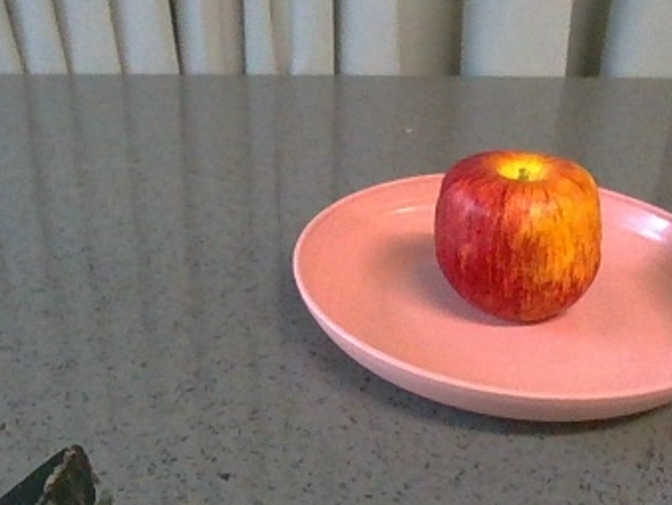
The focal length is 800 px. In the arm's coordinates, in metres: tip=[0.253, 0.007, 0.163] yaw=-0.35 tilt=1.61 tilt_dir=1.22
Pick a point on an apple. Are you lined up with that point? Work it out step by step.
Apple: pixel (519, 213)
Going straight down, the gripper lands: below the picture
Gap right in the picture: about 0.064 m
Gap up in the picture: about 0.202 m
Picture right, in the arm's axes = (cos(yaw), sin(yaw)) = (cos(-0.35), sin(-0.35)) = (0.939, -0.343)
Picture up, in the arm's axes = (-sin(yaw), cos(yaw)) = (0.343, 0.939)
Move = gap right * picture right + gap up * picture up = 0.064 * (0.939, -0.343) + 0.202 * (0.343, 0.939) = (0.129, 0.168) m
Goal = tip + move = (0.253, 0.007) + (0.129, 0.168) = (0.382, 0.175) m
Length of the move = sqrt(0.129^2 + 0.168^2) = 0.212 m
Lined up (within 0.02 m)? 0.212 >= 0.02, so no
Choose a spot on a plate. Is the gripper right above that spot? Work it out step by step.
Plate: pixel (665, 319)
Going straight down, the gripper lands: below the picture
Gap right in the picture: about 0.137 m
Gap up in the picture: about 0.217 m
Picture right, in the arm's axes = (cos(yaw), sin(yaw)) = (cos(-0.35), sin(-0.35)) = (0.939, -0.343)
Picture up, in the arm's axes = (-sin(yaw), cos(yaw)) = (0.343, 0.939)
Move = gap right * picture right + gap up * picture up = 0.137 * (0.939, -0.343) + 0.217 * (0.343, 0.939) = (0.203, 0.157) m
Goal = tip + move = (0.253, 0.007) + (0.203, 0.157) = (0.456, 0.164) m
Length of the move = sqrt(0.203^2 + 0.157^2) = 0.257 m
Lined up (within 0.02 m)? 0.257 >= 0.02, so no
